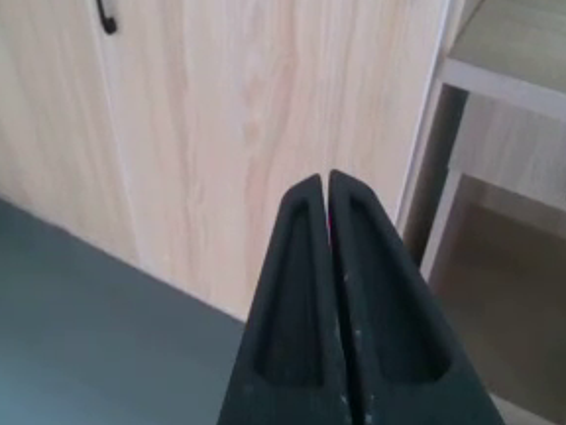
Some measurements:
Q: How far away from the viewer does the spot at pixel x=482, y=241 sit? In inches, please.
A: 41.1 inches.
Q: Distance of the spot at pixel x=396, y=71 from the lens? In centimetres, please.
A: 59.2 centimetres.
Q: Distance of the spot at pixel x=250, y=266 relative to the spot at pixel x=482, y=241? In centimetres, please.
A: 40.2 centimetres.
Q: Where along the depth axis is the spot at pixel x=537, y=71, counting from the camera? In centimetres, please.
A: 55.8 centimetres.
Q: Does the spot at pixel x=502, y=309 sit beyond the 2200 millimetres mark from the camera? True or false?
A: False.
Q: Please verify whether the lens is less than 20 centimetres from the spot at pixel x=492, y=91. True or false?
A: False.
